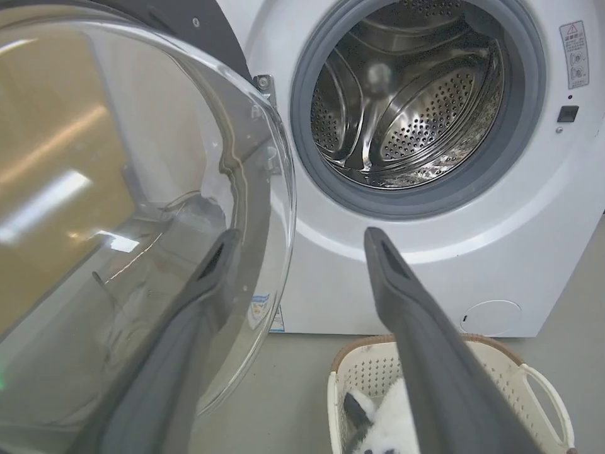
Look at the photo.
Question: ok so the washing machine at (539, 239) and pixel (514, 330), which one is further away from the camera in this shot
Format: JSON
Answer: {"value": "pixel (514, 330)"}

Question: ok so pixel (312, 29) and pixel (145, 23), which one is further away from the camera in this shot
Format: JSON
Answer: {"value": "pixel (312, 29)"}

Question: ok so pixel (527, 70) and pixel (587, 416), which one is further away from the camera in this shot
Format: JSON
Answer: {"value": "pixel (587, 416)"}

